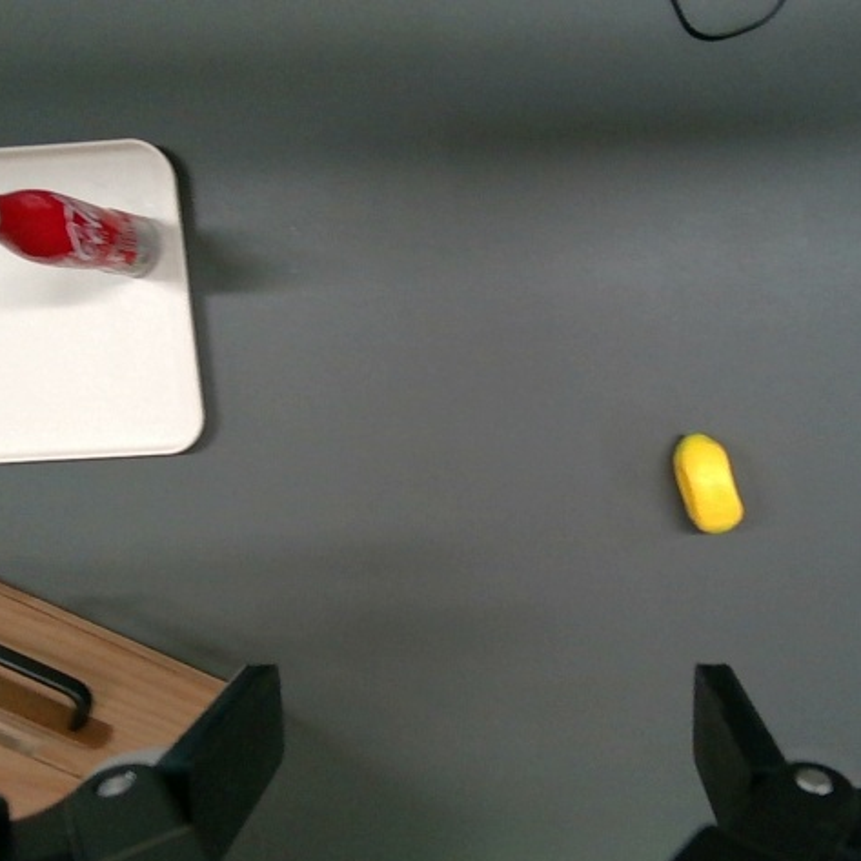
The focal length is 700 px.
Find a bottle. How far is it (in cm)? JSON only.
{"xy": [51, 228], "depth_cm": 48.1}
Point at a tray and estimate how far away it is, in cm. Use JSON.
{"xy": [60, 363], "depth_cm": 61.9}
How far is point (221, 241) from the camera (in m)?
0.601
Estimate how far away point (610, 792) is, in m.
0.669
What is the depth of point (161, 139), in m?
0.590
